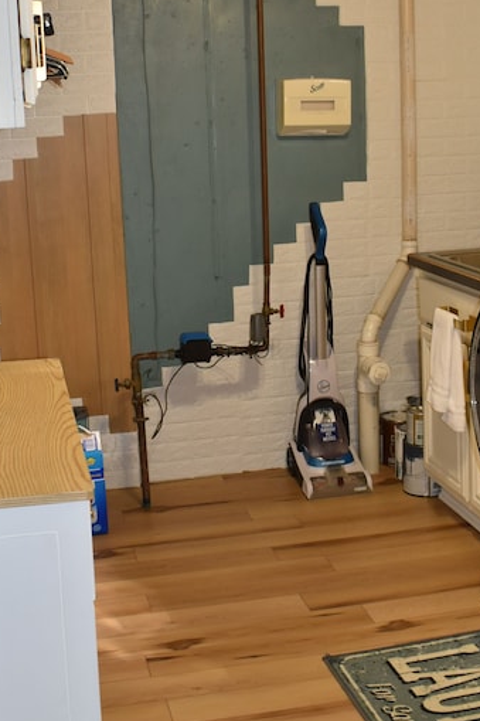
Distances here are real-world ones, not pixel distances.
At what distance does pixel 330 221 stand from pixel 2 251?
1.31m

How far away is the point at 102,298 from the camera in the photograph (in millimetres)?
4239

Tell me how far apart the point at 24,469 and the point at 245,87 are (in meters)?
2.62

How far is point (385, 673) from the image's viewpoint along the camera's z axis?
9.72 ft

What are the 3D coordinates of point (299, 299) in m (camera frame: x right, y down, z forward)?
(0.24, -0.25, 4.43)

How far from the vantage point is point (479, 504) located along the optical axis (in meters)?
3.64

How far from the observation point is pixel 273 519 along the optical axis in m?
4.05

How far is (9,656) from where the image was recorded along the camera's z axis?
73.0 inches

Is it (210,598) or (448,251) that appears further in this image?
(448,251)

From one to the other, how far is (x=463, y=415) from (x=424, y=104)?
58.9 inches

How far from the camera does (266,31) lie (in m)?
4.16

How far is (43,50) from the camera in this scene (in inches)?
96.4

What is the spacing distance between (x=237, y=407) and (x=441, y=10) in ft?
5.96

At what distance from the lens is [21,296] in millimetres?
4187

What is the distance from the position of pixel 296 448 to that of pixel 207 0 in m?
1.80

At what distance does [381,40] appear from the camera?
4.29 m

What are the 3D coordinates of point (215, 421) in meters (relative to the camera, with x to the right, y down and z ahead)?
(-0.10, 0.24, 4.43)

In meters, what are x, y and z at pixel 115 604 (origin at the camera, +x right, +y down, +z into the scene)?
(-0.38, 0.75, 3.44)

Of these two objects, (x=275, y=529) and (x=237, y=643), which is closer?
(x=237, y=643)

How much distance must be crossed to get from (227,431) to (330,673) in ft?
5.24
